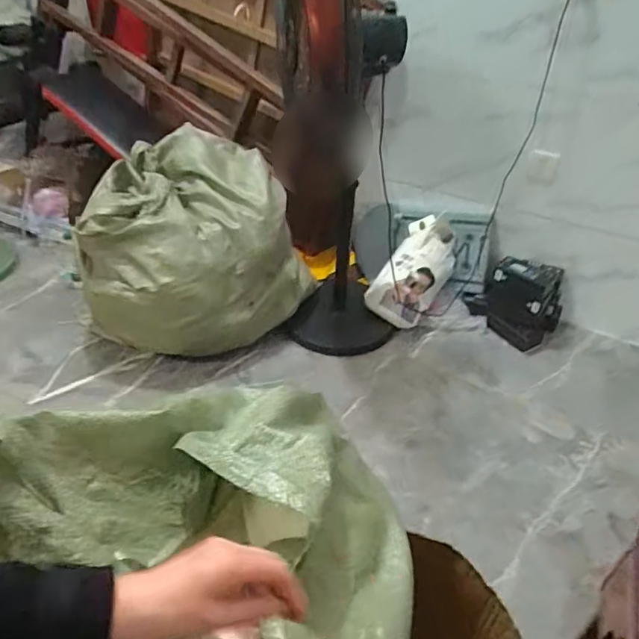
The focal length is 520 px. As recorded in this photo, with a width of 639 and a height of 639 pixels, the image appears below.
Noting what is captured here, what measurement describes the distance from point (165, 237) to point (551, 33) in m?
1.31

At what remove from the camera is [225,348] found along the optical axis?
1676 millimetres

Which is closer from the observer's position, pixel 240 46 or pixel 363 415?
pixel 363 415

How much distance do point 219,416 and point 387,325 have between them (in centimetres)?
118.1

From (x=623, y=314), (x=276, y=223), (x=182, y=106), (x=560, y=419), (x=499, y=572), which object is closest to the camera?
(x=499, y=572)

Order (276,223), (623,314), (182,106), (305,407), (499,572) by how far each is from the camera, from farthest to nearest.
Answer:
(182,106) > (623,314) > (276,223) > (499,572) > (305,407)

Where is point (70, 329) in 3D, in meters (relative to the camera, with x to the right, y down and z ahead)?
(-0.862, 0.035, 1.804)

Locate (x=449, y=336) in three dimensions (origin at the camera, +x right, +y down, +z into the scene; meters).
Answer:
(0.464, 0.060, 1.865)

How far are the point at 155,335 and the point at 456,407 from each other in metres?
0.97

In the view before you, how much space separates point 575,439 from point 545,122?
100.5 cm

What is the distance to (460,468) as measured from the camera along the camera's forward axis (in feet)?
4.76

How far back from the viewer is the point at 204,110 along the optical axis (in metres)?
2.11

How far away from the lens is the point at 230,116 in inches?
83.38

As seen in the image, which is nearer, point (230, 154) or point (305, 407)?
point (305, 407)

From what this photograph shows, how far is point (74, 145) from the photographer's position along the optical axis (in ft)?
7.09

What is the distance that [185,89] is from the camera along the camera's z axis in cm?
203.1

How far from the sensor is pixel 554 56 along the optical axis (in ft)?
5.12

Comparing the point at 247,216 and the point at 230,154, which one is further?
the point at 230,154

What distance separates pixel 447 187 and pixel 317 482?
1545 millimetres

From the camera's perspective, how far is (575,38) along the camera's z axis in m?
1.52

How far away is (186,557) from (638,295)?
1.91 m

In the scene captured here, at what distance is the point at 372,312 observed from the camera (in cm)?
184.9

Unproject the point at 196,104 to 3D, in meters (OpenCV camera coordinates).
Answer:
(-0.502, -0.878, 2.131)
